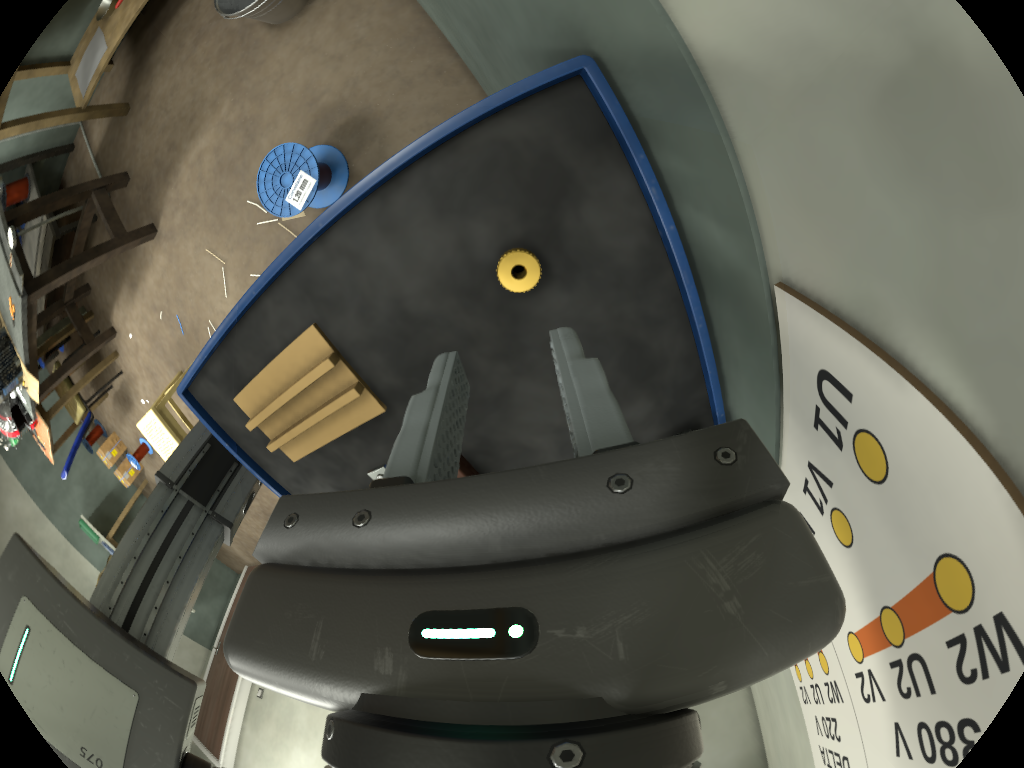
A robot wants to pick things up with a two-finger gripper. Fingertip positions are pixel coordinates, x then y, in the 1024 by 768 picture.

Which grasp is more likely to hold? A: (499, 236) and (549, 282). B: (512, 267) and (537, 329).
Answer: A

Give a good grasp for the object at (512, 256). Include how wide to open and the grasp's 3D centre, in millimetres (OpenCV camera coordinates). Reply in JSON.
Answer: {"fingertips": [[481, 271], [555, 264]], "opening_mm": 46, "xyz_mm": [4, -72, 212]}

